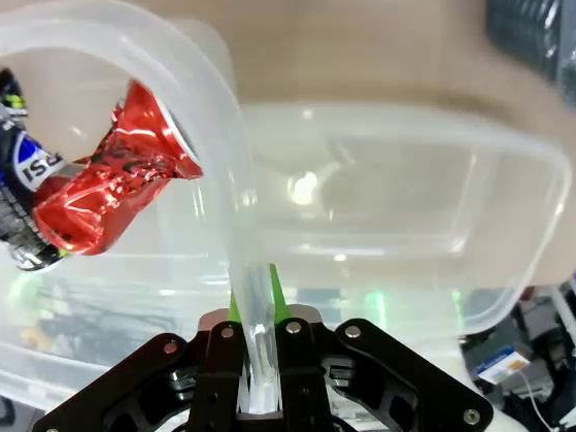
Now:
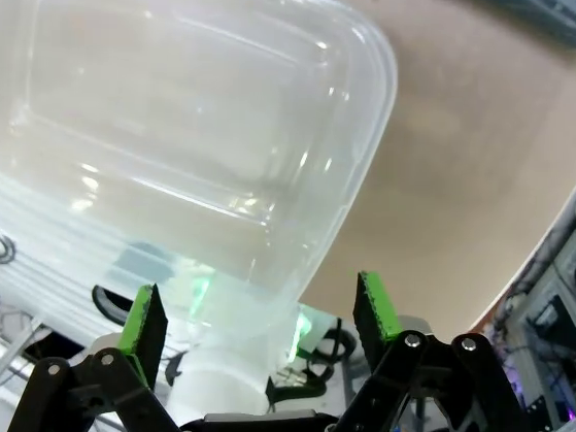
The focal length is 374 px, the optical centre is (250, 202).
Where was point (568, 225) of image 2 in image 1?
out of view
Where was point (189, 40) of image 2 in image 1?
[398, 149]
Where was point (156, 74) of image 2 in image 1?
[374, 178]
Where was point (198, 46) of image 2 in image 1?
[405, 151]
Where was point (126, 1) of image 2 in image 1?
[339, 129]
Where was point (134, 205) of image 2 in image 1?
[359, 269]
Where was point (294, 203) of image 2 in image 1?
[475, 229]
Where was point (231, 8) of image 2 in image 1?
[426, 120]
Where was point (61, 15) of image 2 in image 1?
[271, 150]
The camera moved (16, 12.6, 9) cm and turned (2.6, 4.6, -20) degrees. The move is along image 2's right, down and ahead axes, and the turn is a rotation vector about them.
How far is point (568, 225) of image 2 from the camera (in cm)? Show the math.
In image 1: out of view, so can't triangulate
Depth by eye ≈ 102.4 cm
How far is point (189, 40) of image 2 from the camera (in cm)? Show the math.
In image 1: (398, 149)
Lens distortion: too large to triangulate
Depth by eye ≈ 24.7 cm
